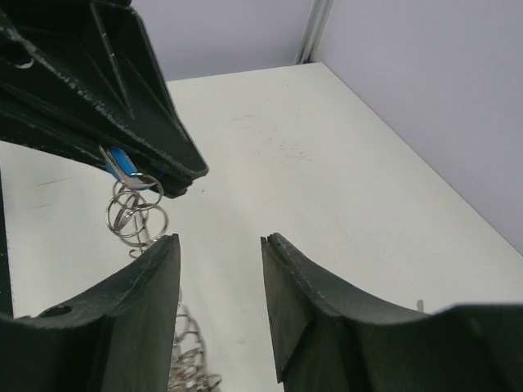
Is the blue tag at <120, 162> left or right of the robot hand?
left
In the approach direction, what's the distance between the fingertips and the blue tag at <120, 162> in centimeters?
1.7
